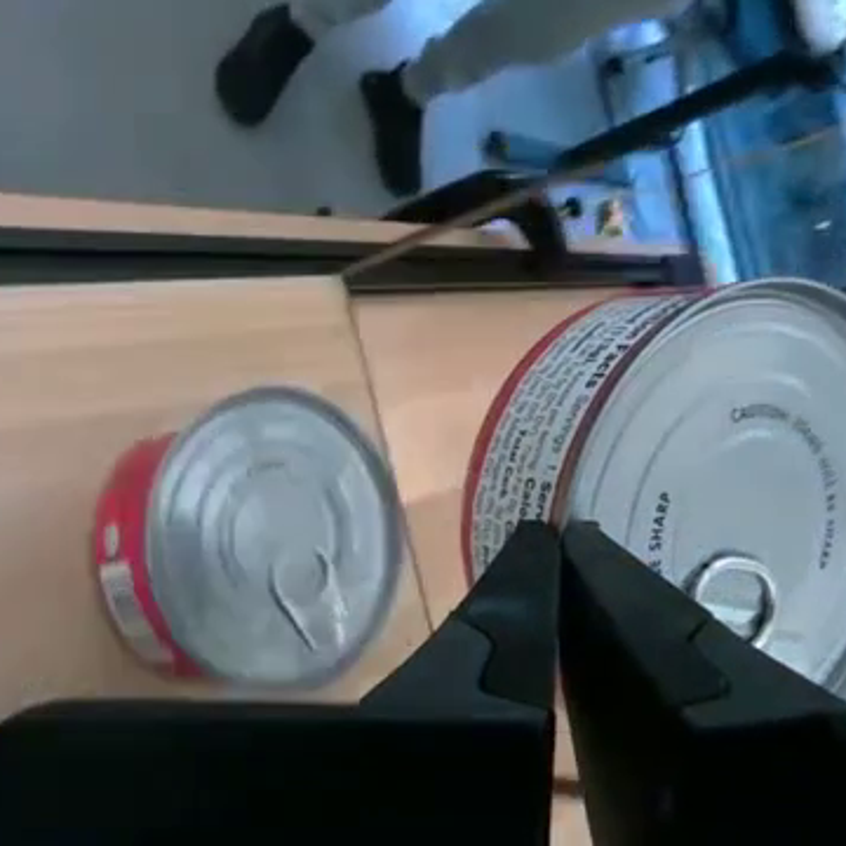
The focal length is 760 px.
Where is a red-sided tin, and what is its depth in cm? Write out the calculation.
Location: (250, 529)
Endpoints: (92, 536), (403, 536)
Apparent size = 403 - 92 = 311 px
Physical size: about 8.9 cm
Distance from the camera = focal length * physical size / apparent size = 760 * 8.9 / 311 = 21.7 cm
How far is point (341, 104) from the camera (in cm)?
146.5
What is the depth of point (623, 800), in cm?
7.3
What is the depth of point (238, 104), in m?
1.275
